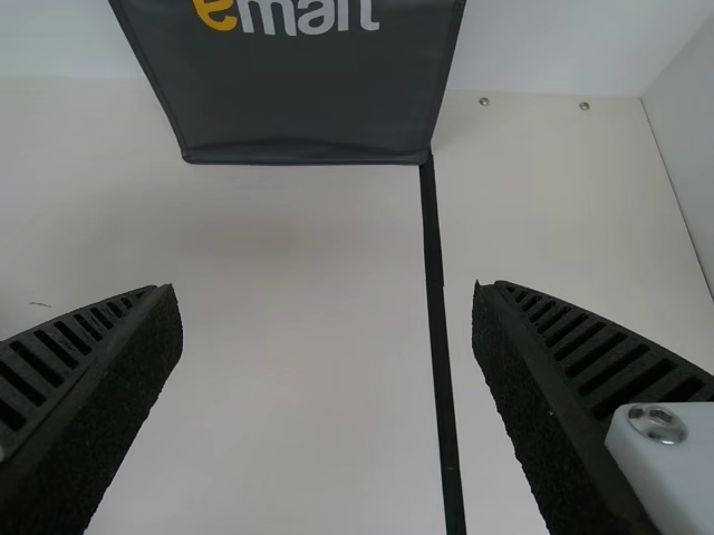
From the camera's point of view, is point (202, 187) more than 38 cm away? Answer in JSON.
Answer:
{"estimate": true}
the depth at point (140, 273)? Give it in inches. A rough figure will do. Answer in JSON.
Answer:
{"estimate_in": 18}
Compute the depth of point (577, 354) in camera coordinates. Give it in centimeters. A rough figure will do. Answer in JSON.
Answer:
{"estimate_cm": 8}
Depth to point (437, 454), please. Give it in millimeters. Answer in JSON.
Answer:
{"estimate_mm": 398}
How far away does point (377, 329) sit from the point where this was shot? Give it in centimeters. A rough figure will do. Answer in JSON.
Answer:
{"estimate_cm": 45}
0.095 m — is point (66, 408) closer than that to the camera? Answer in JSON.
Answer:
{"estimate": true}
